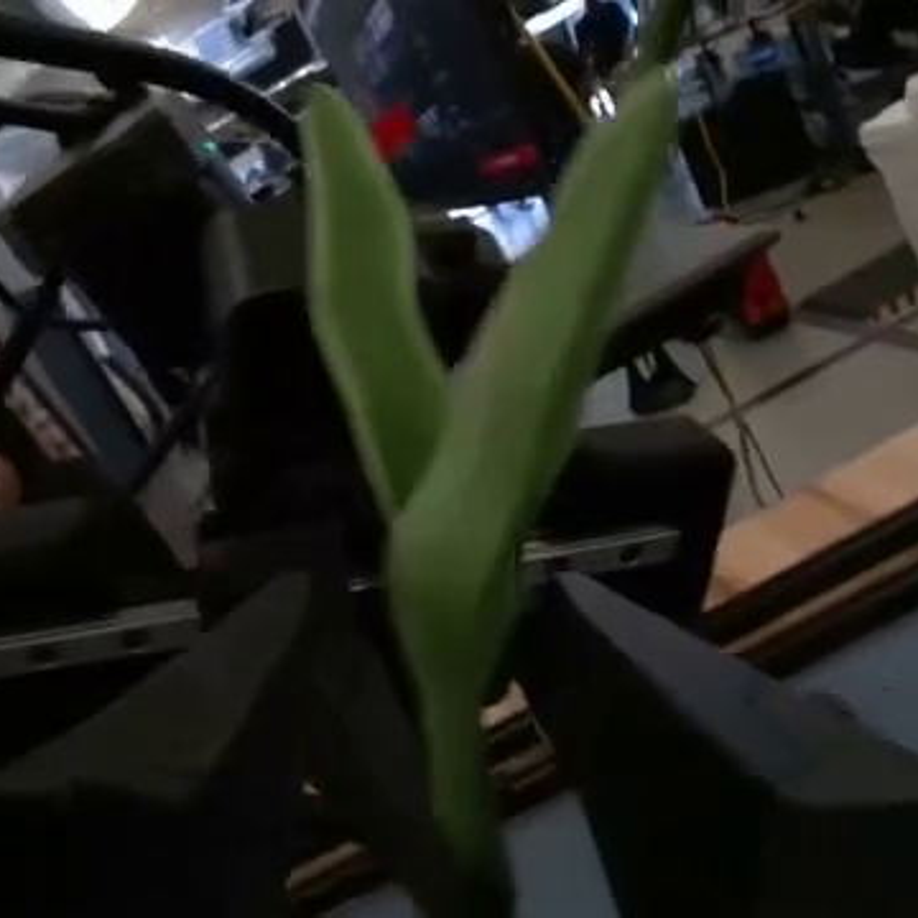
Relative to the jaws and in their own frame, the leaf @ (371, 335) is 0.009m left, 0.031m up and 0.024m forward.
